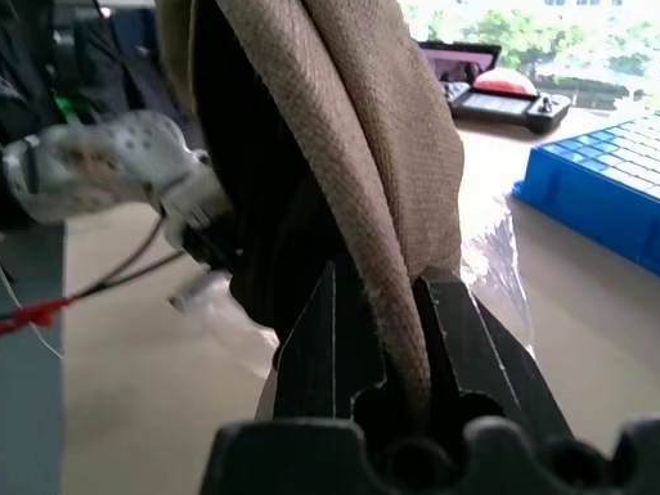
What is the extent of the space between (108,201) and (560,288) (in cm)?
37.0

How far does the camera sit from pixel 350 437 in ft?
0.207

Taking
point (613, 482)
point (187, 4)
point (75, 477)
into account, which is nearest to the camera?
point (613, 482)

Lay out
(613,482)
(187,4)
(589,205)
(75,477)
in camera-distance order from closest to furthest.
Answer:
(613,482) → (187,4) → (75,477) → (589,205)

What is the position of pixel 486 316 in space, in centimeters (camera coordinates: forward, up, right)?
(7.5, -1.0, 2.4)

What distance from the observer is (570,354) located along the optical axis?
361mm

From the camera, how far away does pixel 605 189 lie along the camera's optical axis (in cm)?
46.5

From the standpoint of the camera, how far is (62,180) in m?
0.365

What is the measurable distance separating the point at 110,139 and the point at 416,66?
297 mm

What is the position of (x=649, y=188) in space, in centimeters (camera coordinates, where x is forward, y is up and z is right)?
(43.6, 5.3, 28.3)

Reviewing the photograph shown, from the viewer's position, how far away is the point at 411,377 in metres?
0.070

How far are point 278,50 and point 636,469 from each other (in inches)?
2.69

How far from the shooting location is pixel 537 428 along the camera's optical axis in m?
0.071

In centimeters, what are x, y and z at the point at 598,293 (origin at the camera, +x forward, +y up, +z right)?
(42.0, -3.9, 22.9)

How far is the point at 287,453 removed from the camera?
60mm

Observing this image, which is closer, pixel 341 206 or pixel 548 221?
pixel 341 206

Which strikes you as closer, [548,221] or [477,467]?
[477,467]

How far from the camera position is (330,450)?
6.0cm

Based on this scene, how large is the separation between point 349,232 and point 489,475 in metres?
0.036

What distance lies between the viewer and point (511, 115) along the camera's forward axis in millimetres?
774

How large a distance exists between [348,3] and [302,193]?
0.245 feet

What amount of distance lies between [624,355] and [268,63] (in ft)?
1.231

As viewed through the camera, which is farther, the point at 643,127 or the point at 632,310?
the point at 643,127
